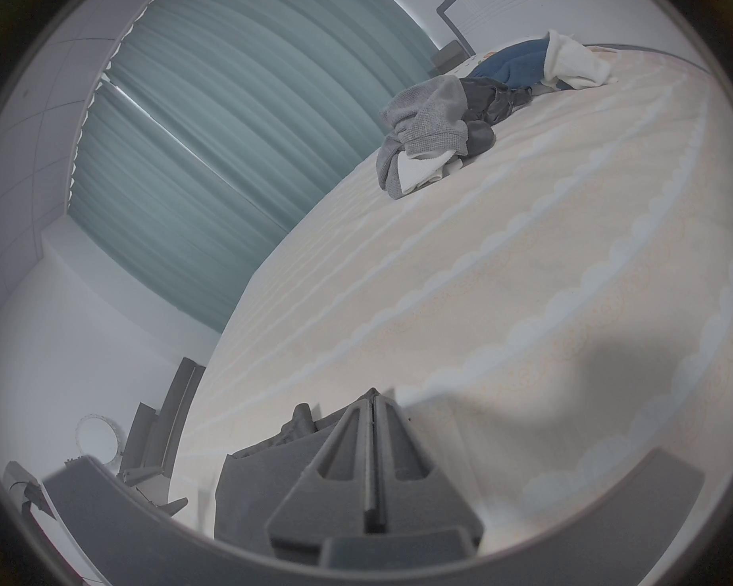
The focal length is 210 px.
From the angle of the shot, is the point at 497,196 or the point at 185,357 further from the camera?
the point at 185,357

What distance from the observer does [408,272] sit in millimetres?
198

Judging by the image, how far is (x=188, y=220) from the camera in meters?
1.309

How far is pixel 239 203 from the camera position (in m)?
1.323

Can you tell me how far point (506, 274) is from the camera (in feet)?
0.408

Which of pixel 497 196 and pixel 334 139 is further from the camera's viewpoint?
pixel 334 139

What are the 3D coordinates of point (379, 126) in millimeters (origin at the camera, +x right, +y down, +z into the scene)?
(83, -1101, 1134)

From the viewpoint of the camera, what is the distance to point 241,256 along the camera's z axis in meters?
1.598

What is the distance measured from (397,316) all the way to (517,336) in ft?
0.316

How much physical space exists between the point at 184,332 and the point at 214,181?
1653 mm

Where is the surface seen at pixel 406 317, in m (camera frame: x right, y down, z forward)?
(0.033, 0.020, 0.168)

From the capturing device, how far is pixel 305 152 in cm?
119.1

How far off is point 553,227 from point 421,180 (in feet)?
0.639

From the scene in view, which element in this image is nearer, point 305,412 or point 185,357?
point 305,412

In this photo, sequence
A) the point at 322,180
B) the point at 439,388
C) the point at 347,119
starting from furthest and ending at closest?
the point at 322,180 → the point at 347,119 → the point at 439,388

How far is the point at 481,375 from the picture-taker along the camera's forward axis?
0.102 m

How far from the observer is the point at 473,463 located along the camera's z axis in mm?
77

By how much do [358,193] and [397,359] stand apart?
526 mm

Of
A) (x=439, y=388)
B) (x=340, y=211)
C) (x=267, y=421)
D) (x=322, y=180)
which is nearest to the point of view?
(x=439, y=388)

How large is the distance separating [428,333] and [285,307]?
33.1 centimetres

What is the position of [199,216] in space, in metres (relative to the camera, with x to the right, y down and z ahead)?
(-1.336, -0.612, 1.314)

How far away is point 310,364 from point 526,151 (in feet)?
1.149

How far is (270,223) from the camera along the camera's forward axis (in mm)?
1461
